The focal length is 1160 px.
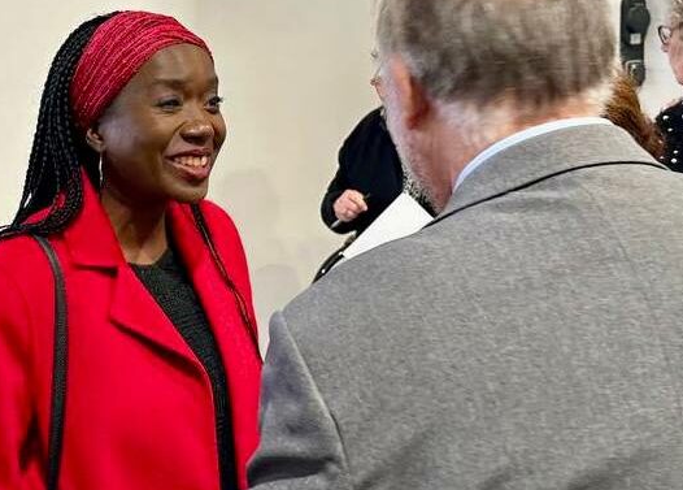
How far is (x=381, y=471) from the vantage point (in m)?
0.84

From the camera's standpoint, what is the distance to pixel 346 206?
3538 mm

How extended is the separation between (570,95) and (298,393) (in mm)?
322

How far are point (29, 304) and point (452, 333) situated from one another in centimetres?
71

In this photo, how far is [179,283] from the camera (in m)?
1.58

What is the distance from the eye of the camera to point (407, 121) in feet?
3.20

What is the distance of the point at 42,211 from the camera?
5.07 feet

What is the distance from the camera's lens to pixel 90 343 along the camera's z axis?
1413mm

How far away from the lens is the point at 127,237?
156 centimetres

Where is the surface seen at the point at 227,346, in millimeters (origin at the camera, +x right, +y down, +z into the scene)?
(-152, 136, 1543)

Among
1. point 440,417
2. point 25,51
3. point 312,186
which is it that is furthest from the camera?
point 312,186

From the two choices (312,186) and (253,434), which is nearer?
(253,434)

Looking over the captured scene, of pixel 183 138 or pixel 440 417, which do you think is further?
pixel 183 138

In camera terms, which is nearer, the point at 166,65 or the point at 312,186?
the point at 166,65

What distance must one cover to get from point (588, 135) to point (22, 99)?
2991 millimetres

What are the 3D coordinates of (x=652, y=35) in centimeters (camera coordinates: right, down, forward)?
(100, -67, 382)

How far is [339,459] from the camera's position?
2.75ft

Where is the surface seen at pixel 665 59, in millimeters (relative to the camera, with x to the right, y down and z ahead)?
(1037, -595, 3800)

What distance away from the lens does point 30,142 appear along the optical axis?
3672 millimetres

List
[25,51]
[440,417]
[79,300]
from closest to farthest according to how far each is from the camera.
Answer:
[440,417], [79,300], [25,51]

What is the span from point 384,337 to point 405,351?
0.7 inches

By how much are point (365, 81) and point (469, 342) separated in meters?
3.45

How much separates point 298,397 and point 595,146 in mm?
305
